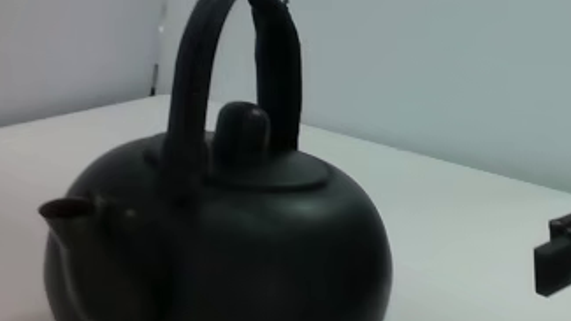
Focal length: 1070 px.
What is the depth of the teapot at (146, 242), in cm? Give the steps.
Real size ≈ 11.2 cm
Edges: (45, 287), (327, 163)
Apparent size = √((327 − 45)² + (287 − 163)²) = 308 px
Distance = focal length × real size ÷ apparent size = 1070 × 11.2 ÷ 308 = 38.9 cm
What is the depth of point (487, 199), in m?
0.780
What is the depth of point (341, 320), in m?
0.386
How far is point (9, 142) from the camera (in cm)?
70.5
